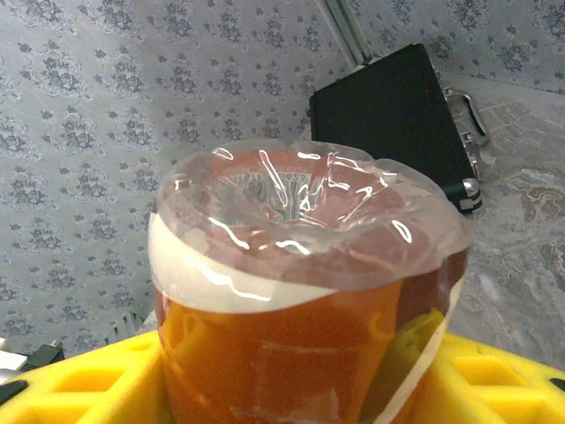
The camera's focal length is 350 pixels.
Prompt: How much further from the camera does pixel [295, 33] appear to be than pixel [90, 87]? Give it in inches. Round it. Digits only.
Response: 5

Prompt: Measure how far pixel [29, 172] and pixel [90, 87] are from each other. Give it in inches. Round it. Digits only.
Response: 6

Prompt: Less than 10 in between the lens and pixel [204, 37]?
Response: No

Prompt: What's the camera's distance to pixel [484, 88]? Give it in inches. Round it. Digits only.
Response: 20

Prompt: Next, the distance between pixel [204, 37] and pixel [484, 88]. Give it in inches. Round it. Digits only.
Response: 17

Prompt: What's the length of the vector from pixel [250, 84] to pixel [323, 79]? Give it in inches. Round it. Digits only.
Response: 7

